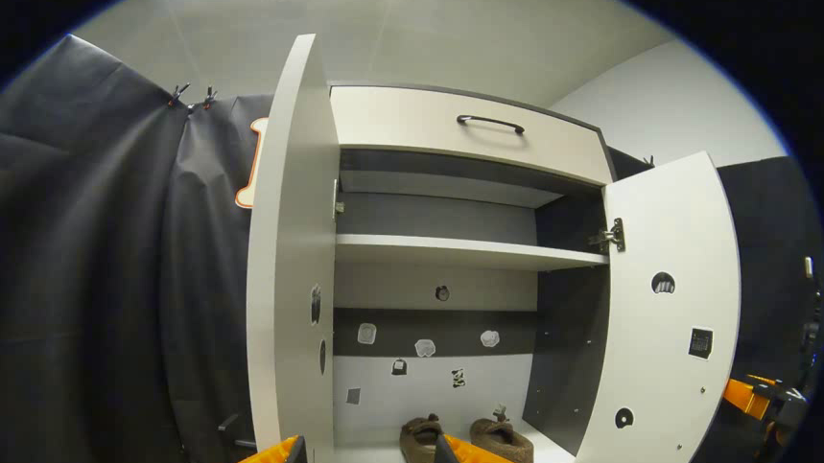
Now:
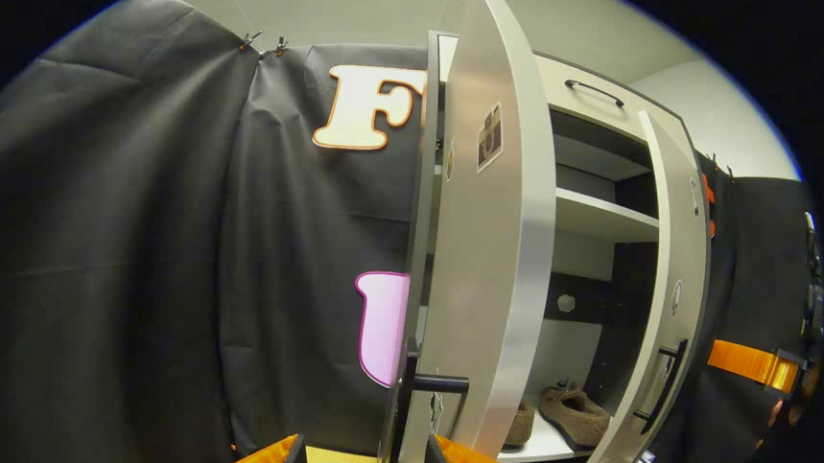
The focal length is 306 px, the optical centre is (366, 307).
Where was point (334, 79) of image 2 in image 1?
[255, 134]
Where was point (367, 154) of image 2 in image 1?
hidden
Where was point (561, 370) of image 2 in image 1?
[497, 401]
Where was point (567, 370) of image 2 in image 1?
[502, 401]
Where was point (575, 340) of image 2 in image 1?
[505, 372]
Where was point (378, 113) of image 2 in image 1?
hidden
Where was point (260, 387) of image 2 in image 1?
[211, 436]
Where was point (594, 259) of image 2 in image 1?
[516, 292]
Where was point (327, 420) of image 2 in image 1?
hidden
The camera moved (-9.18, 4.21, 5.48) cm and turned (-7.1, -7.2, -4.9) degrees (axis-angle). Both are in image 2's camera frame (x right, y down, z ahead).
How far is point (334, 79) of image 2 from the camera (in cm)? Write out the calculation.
Match in image 1: (255, 134)
Lens distortion: too large to triangulate
Depth ≈ 62.6 cm
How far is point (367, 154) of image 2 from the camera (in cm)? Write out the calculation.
Match in image 1: hidden, so can't triangulate
Depth ≈ 65.5 cm
